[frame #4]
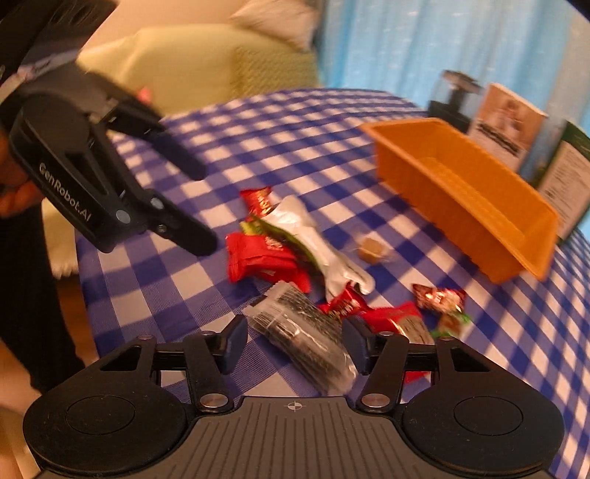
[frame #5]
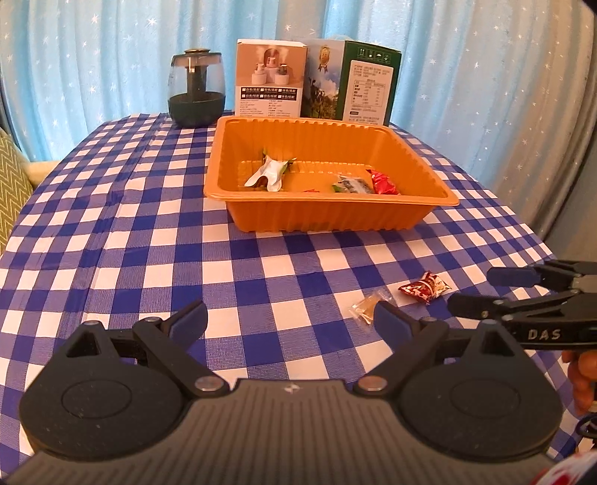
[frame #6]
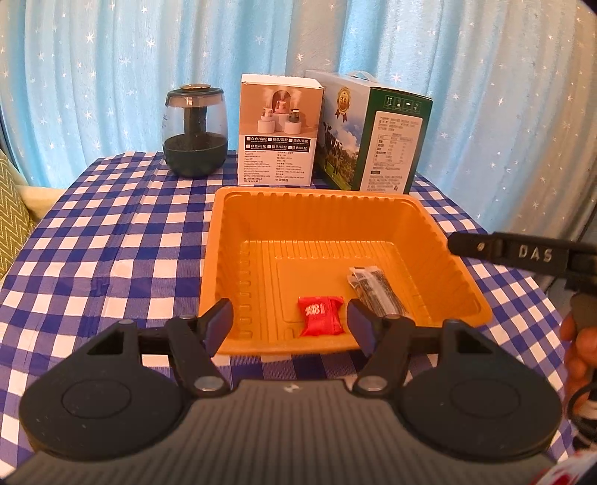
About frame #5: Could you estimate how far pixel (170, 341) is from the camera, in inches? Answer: 3.0 in
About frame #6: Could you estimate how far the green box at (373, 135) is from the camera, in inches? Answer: 15.2 in
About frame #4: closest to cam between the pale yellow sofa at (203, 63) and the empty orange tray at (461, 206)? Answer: the empty orange tray
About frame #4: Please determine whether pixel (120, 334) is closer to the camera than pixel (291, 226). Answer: yes
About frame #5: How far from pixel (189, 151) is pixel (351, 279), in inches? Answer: 13.8 in
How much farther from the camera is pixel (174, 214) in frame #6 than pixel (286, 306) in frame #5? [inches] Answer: 6.5 in
